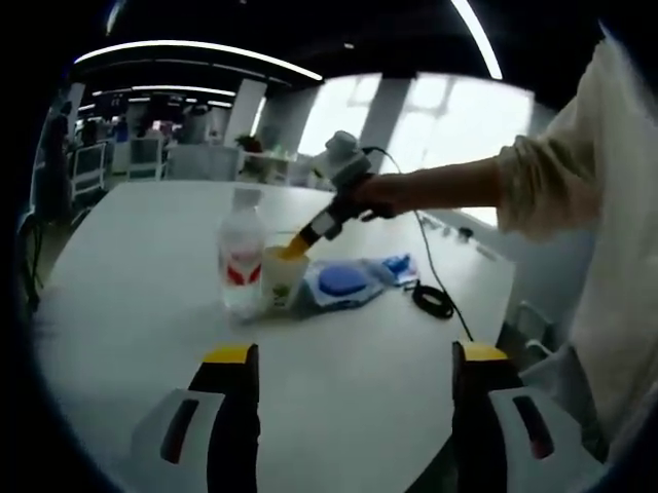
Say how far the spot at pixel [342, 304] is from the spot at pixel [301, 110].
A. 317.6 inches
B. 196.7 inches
B. 196.7 inches
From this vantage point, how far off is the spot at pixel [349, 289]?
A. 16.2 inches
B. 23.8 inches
A. 16.2 inches
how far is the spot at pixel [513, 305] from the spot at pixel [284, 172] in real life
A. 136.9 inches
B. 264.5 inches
A. 136.9 inches
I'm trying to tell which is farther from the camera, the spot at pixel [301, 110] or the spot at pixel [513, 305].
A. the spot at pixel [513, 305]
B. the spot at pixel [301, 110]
B. the spot at pixel [301, 110]
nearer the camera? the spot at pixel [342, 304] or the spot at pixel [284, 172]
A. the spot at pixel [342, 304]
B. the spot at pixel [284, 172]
A. the spot at pixel [342, 304]
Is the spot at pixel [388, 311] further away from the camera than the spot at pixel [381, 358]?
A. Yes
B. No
A. Yes
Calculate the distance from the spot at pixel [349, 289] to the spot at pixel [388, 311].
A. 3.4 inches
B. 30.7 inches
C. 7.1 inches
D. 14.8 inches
A. 3.4 inches
